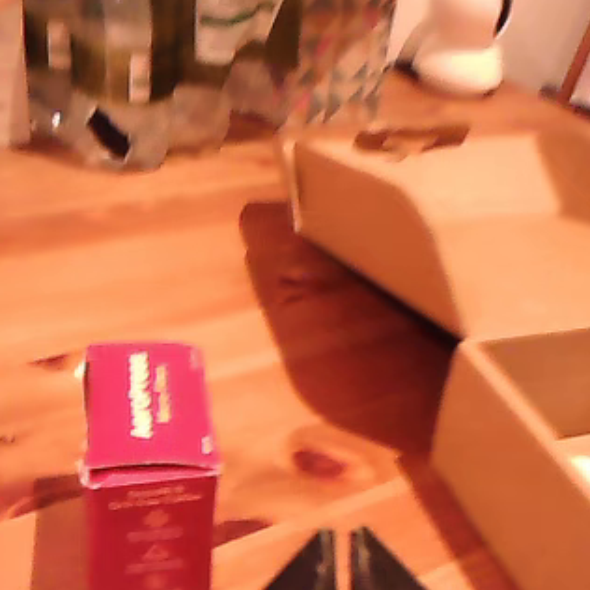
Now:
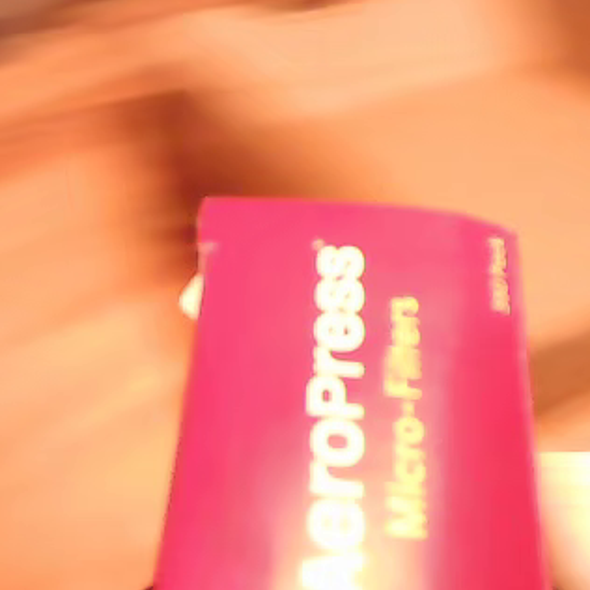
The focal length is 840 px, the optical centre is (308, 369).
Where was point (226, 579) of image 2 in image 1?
moved
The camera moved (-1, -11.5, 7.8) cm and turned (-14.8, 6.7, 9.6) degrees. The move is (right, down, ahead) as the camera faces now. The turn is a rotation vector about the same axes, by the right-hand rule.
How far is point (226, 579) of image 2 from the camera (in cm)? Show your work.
Same point in image 1: it moved, so can't triangulate
Depth ~ 7.1 cm
